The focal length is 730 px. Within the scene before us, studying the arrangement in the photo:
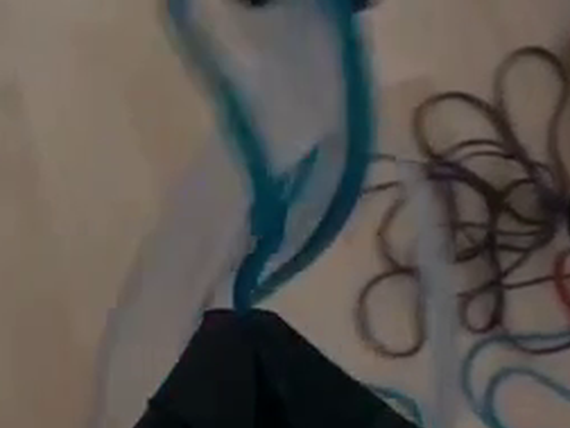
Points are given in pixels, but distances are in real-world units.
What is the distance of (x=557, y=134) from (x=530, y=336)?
0.089 meters

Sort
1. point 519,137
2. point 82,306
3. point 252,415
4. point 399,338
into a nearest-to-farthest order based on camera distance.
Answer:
point 252,415, point 82,306, point 399,338, point 519,137

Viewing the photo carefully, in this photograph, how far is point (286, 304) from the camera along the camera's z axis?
0.958 feet

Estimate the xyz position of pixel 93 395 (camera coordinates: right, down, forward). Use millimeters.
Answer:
(-72, 68, 268)

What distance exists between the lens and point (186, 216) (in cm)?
29.0

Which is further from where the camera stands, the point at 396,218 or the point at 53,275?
the point at 396,218

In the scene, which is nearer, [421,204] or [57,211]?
[57,211]

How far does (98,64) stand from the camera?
29.6cm

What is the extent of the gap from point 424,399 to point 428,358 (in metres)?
0.016

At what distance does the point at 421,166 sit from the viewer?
0.317 m

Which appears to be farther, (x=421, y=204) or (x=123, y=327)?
(x=421, y=204)

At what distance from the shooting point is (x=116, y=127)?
0.958 ft

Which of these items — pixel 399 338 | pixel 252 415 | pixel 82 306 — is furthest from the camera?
pixel 399 338

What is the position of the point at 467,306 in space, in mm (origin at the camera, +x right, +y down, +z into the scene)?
(72, 37, 307)

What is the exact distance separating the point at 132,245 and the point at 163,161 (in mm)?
37

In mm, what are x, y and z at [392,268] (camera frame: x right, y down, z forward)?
(42, 22, 304)

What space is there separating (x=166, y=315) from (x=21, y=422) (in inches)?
2.62

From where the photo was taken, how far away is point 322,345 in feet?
0.955

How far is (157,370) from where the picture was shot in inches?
10.82

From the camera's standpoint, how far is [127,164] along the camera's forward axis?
290 mm

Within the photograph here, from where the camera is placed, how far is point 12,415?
0.851 ft

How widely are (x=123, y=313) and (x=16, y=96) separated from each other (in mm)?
98
